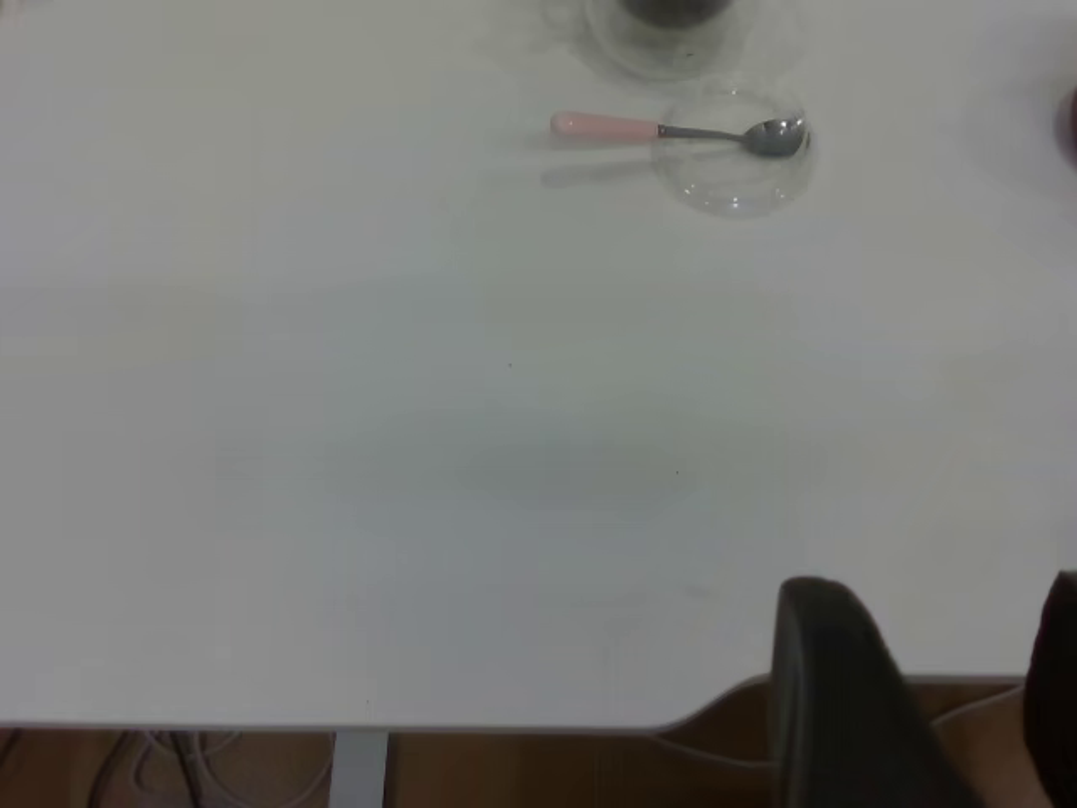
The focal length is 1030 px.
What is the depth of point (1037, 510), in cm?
48.4
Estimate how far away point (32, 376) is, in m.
0.52
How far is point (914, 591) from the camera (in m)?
0.47
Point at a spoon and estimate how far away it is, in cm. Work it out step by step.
Position in the image: (779, 135)
Endpoints: (550, 131), (803, 138)
Apparent span = sqrt((803 - 550)**2 + (138 - 131)**2) = 253 px
Physical span ~ 14.0 cm
Distance = focal length * physical span / apparent span = 1030 * 14.0 / 253 = 57.0 cm
